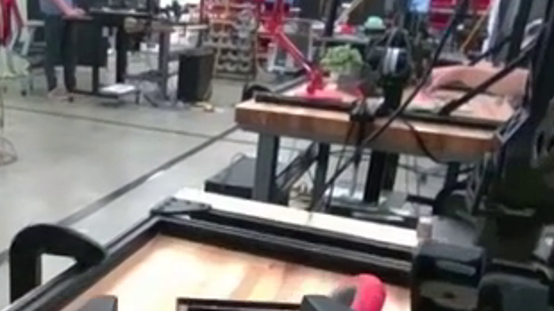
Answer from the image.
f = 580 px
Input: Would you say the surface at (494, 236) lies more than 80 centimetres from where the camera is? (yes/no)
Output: no
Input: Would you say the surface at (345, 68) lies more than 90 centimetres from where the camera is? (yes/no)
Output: yes
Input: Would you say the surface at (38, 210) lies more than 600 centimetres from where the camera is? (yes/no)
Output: no
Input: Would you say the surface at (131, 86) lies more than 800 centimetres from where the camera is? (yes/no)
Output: no
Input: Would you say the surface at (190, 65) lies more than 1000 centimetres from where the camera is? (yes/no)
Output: no
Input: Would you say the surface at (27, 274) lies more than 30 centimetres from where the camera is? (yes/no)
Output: yes
